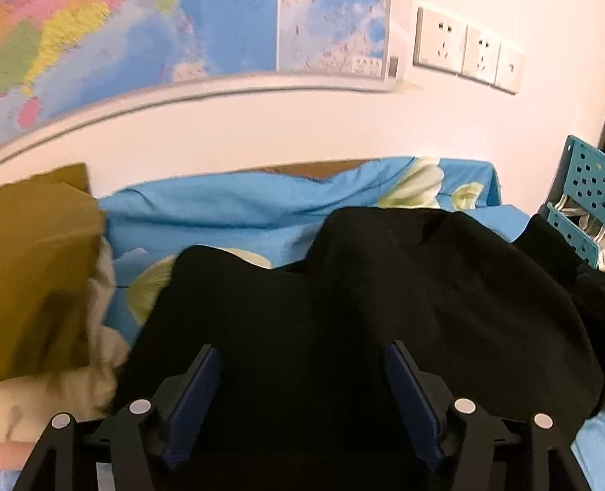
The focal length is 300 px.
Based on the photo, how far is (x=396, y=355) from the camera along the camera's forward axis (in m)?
0.102

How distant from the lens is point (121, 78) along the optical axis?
8.72 inches

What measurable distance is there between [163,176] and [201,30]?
0.545 ft

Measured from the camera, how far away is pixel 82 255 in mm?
136

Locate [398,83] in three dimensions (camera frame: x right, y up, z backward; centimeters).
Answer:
(12.3, 21.2, -33.0)

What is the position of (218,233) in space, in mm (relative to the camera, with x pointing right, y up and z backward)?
(-90, 13, -310)

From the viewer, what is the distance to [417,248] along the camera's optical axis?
237 mm

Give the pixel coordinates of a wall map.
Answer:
(108, 24)

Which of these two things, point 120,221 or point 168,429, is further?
point 120,221

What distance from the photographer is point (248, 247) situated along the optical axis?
283mm

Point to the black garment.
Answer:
(395, 297)

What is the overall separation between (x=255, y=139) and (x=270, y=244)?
12.4 cm

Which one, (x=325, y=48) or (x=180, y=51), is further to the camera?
(x=325, y=48)

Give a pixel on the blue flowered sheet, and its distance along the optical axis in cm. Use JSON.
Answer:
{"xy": [223, 211], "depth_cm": 31.3}

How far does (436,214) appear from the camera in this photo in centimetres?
27.7

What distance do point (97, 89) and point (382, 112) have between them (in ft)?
1.100

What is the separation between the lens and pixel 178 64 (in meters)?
0.239

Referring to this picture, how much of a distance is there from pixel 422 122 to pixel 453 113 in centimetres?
6.2

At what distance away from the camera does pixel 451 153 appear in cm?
41.8

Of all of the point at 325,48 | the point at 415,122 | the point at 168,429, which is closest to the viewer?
the point at 168,429
